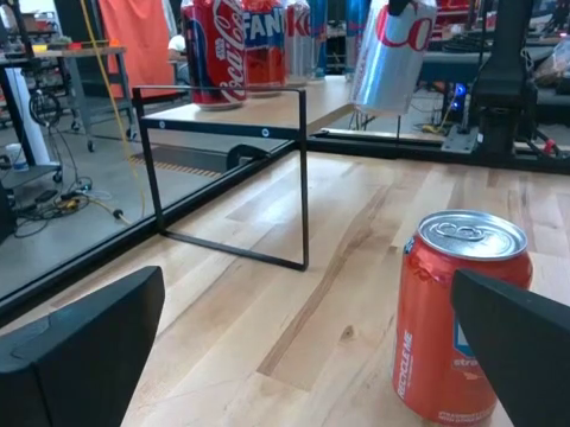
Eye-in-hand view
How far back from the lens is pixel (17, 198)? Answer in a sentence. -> That's 2.860 metres.
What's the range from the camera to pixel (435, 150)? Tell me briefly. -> Roughly 0.694 metres from the viewpoint.
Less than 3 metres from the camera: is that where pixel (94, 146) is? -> nope
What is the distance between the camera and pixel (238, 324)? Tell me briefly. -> Roughly 0.333 metres from the viewpoint.
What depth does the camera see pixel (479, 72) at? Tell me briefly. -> Close to 0.618 metres.
